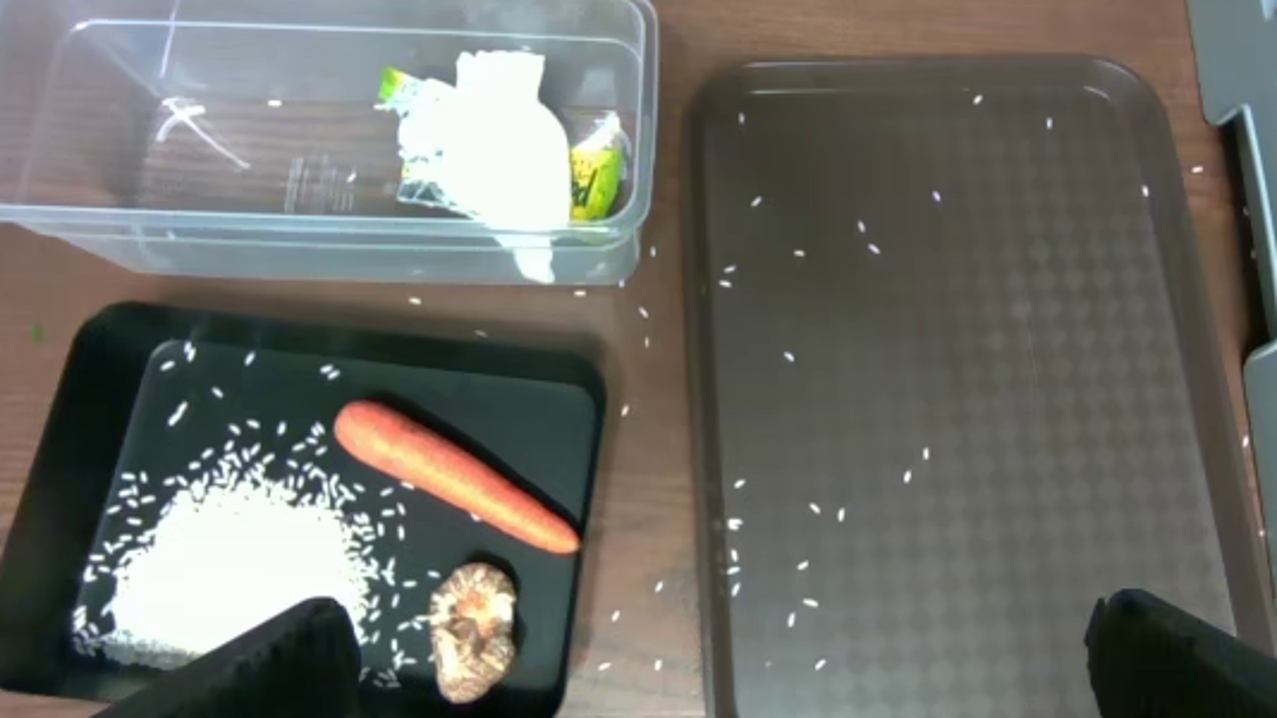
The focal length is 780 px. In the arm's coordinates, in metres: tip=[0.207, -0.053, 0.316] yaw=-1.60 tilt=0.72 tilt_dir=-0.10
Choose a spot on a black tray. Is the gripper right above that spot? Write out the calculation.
Black tray: at (950, 312)
Going straight down, the gripper lands at: (682, 586)
Gap right in the picture ≈ 0.151 m
Gap up in the picture ≈ 0.153 m
Picture right, in the arm's axes = (cos(yaw), sin(yaw)) = (cos(-1.60), sin(-1.60)) = (-0.029, -1.000)
Picture up, in the arm's axes = (-sin(yaw), cos(yaw)) = (1.000, -0.029)
Move = gap right × picture right + gap up × picture up = 0.151 × (-0.029, -1.000) + 0.153 × (1.000, -0.029) = (0.149, -0.155) m
Target = tip + move = (0.207, -0.053) + (0.149, -0.155) = (0.356, -0.208) m
Length of the move = √(0.149² + (-0.155)²) = 0.215 m
Lined up (within 0.02 m)? 0.215 ≥ 0.02, so no
